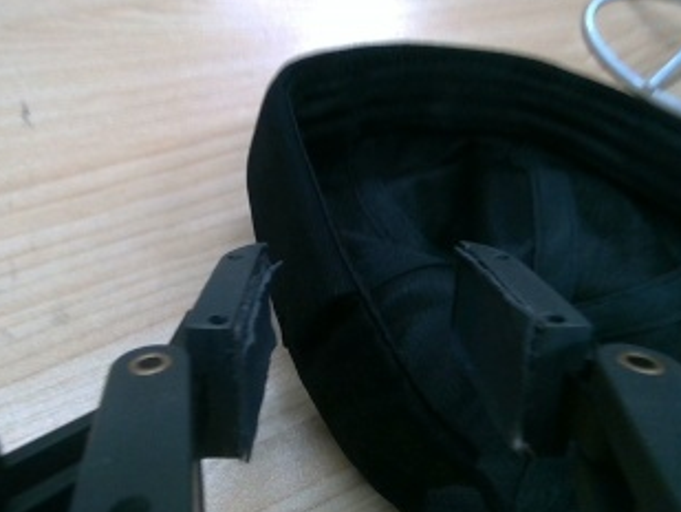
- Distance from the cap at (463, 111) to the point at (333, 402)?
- 0.14 meters or so.
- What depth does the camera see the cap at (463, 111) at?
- 0.20 meters or so.
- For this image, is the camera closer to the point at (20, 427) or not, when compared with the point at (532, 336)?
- nope
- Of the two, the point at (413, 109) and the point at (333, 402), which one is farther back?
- The farther one is the point at (413, 109).
